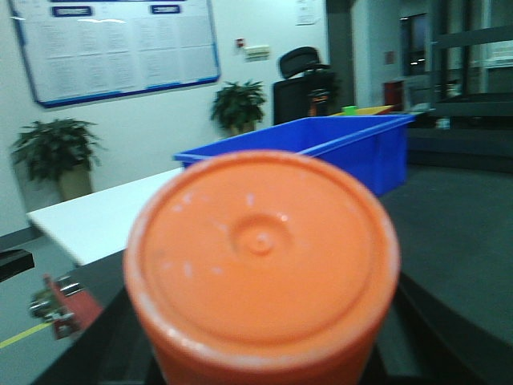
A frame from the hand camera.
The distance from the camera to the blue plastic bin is 892 millimetres.
